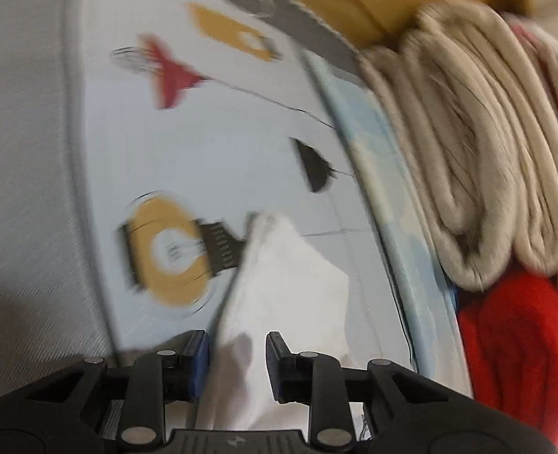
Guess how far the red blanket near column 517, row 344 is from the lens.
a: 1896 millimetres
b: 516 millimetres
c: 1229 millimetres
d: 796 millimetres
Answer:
b: 516 millimetres
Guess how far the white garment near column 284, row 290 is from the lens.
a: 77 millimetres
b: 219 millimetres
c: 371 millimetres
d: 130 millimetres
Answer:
b: 219 millimetres
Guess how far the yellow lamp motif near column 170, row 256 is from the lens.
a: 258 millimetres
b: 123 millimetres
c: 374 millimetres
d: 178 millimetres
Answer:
d: 178 millimetres
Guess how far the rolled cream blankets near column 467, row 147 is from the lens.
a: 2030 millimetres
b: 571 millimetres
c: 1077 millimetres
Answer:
b: 571 millimetres
